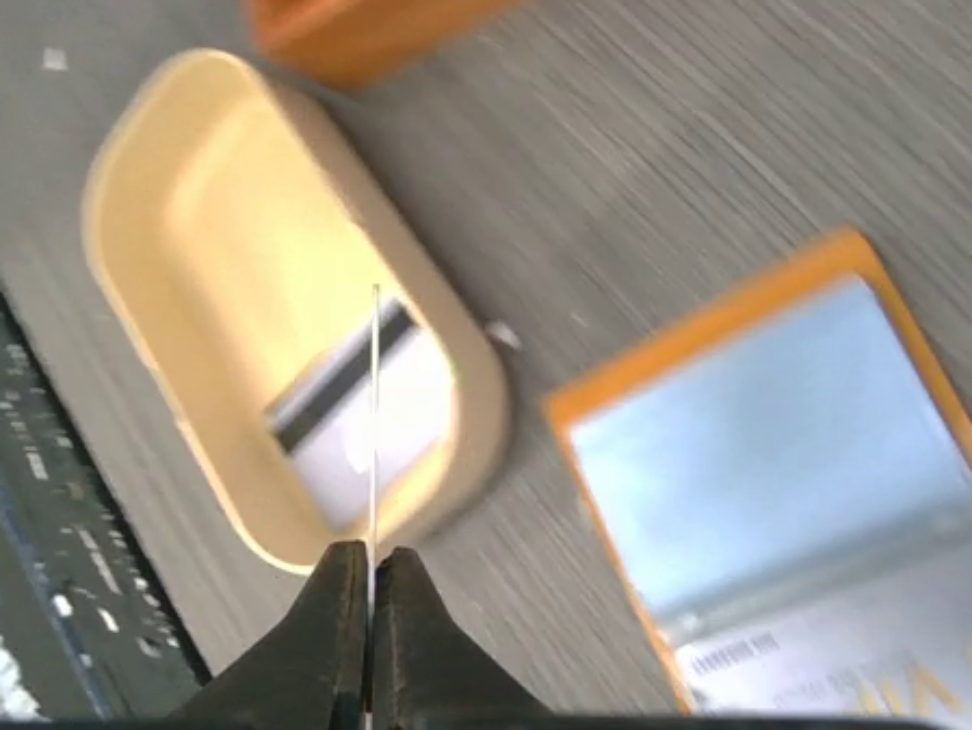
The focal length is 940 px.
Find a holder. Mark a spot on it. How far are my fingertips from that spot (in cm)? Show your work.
Where the fingertips would meet: at (368, 565), depth ≈ 14.9 cm
Holder: at (217, 224), depth ≈ 37.7 cm
Ahead = object depth − fingertip depth = 37.7 − 14.9 = 22.8 cm
Right of the fingertips ≈ -6.5 cm
Down from the fingertips ≈ -10.9 cm
Total distance = √(ahead² + right² + down²) = √(22.8² + (-6.5)² + (-10.9)²) = 26.1 cm
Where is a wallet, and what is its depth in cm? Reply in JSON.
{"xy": [780, 440], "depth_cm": 25.3}
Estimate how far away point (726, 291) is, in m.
0.270
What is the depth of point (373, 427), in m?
0.330
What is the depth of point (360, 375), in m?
0.336
